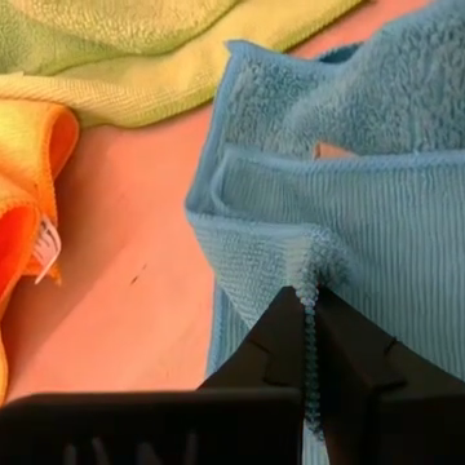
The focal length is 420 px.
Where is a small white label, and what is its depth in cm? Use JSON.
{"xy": [47, 243], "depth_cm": 17.9}
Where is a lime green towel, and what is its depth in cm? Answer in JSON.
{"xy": [122, 58], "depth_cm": 20.6}
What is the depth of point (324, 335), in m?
0.08
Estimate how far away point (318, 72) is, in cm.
15.0
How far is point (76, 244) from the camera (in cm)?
19.8
